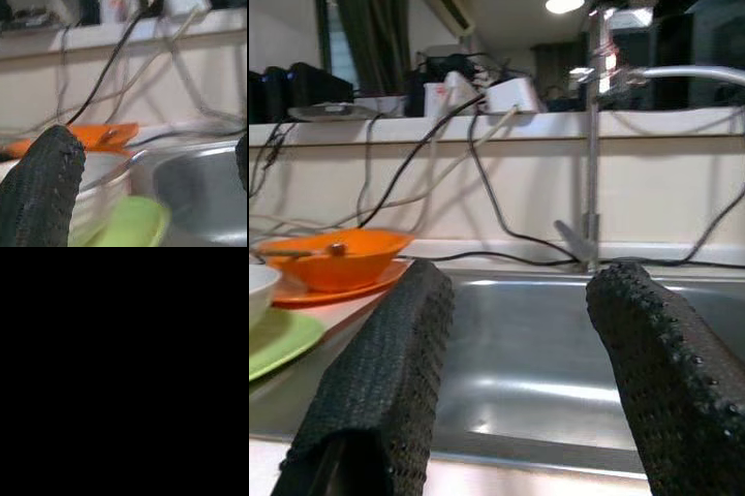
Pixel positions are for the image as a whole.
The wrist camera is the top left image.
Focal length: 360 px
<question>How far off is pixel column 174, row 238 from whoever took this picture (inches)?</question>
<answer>Roughly 12.0 inches.</answer>
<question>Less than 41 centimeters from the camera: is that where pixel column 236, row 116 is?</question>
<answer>No.</answer>
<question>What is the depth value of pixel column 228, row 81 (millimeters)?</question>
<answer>Roughly 701 millimeters.</answer>
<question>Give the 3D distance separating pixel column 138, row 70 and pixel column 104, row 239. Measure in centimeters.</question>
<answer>Roughly 43.9 centimeters.</answer>
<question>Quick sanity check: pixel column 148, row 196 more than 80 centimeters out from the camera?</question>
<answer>No.</answer>
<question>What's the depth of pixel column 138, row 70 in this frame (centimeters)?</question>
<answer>Roughly 69.3 centimeters.</answer>
